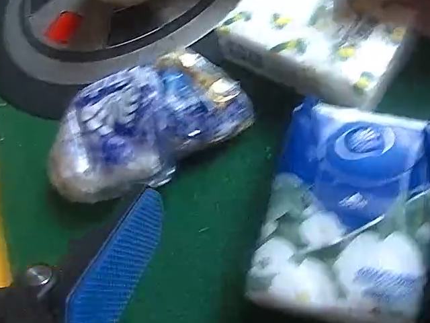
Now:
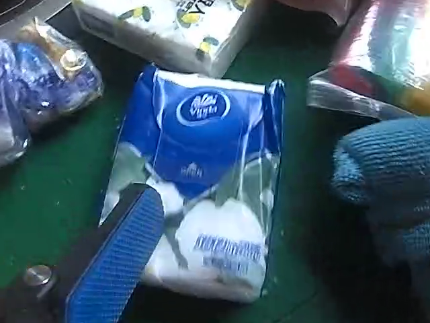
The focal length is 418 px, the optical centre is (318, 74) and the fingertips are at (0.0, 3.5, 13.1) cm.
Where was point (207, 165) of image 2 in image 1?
[369, 198]
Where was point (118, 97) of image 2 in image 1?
[269, 128]
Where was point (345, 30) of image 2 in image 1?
out of view
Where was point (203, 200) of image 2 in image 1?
[365, 232]
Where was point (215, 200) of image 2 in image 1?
[378, 233]
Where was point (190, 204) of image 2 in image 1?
[351, 235]
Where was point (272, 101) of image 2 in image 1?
out of view
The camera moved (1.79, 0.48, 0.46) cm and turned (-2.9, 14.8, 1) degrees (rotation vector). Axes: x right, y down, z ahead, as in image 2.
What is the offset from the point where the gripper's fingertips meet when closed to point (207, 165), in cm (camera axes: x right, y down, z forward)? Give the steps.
Match in image 1: (369, 198)
Lens distortion: too large to triangulate
Depth ≈ 12.1 cm
Right of the camera ≈ -3.4 cm
Down from the camera ≈ 2.8 cm
From the fingertips = (right, down, depth) - fingertips = (-3.4, 2.8, 12.1) - (0.0, 3.5, 13.1) = (-3.4, -0.7, -1.0) cm
If I closed now, would that point be between the fingertips? maybe
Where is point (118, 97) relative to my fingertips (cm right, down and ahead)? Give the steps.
Match in image 1: (269, 128)
Lens distortion: too large to triangulate
Depth ≈ 15.4 cm
Right of the camera ≈ -8.0 cm
Down from the camera ≈ 0.9 cm
From the fingertips = (right, down, depth) - fingertips = (-8.0, 0.9, 15.4) - (0.0, 3.5, 13.1) = (-8.0, -2.6, 2.3) cm
If I closed now, would that point be between the fingertips? no
